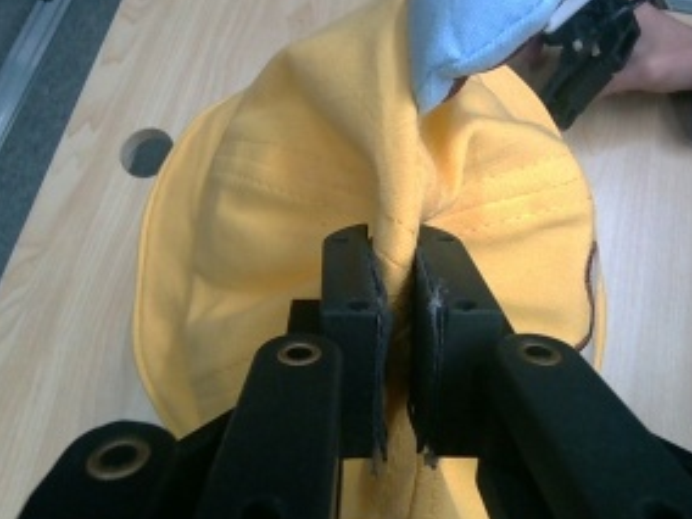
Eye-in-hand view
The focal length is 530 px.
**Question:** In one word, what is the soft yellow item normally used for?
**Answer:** Wearing

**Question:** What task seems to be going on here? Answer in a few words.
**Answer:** Grasping a yellow hat

**Question:** how far away is the point @ <481, 18> from the camera in this shot
Report lengths in centimetres. Leave out the unit.
**Answer:** 9

**Question:** Range to the hat @ <247, 205> in centimetres? Leave out the unit.
**Answer:** 16

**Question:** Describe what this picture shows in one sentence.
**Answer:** A black two-jawed gripper pinches the fabric of a yellow hat on a light wooden table, with a light-blue fabric piece at the top and part of a person's hand or arm at the upper right.

